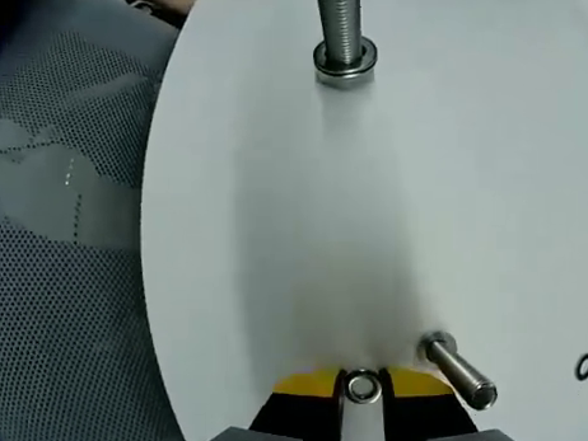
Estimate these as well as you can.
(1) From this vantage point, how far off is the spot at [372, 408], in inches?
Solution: The camera is 4.2 in from the spot at [372, 408].
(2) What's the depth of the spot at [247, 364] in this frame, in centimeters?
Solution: That's 12.9 cm.
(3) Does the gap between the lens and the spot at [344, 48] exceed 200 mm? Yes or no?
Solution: no
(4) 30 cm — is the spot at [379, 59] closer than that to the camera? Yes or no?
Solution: yes
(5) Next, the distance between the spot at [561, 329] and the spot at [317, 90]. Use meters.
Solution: About 0.208 m.
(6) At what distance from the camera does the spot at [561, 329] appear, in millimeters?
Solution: 86 mm from the camera.
